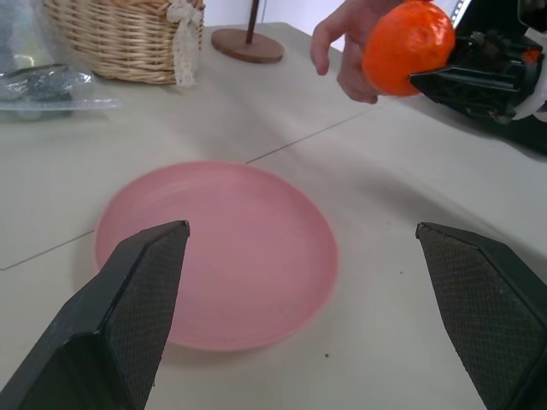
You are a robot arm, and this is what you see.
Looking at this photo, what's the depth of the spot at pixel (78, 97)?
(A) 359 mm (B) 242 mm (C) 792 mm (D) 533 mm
(A)
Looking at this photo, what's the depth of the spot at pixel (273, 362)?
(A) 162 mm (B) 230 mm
(B)
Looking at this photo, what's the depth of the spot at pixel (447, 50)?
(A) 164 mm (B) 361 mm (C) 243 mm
(C)
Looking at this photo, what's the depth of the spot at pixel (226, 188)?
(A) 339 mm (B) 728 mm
(A)
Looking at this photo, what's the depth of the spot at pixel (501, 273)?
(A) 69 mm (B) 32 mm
(A)
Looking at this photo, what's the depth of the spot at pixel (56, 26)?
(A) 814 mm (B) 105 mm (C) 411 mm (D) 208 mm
(C)
